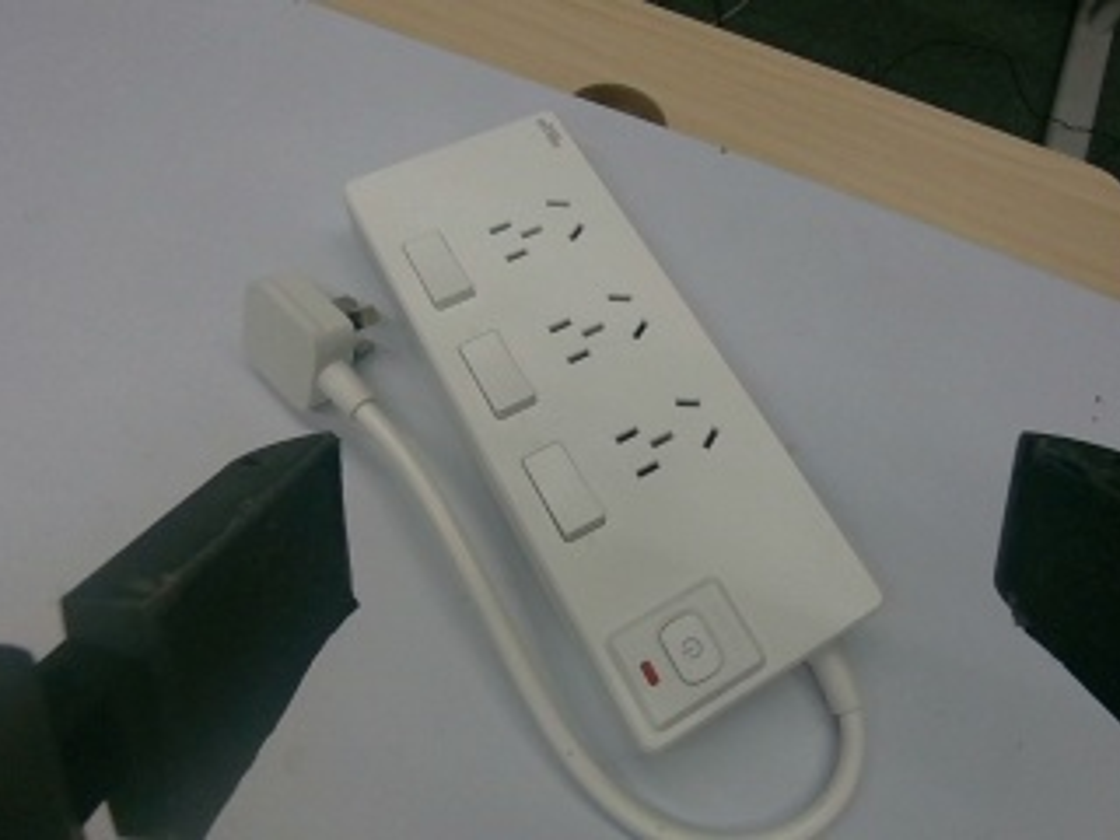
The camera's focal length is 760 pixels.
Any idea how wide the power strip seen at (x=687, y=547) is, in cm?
approximately 8.5 cm
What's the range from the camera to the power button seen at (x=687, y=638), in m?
approximately 0.212 m
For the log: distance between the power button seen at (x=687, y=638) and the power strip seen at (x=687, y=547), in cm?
approximately 2.7 cm
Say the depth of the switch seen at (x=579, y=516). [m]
approximately 0.224 m
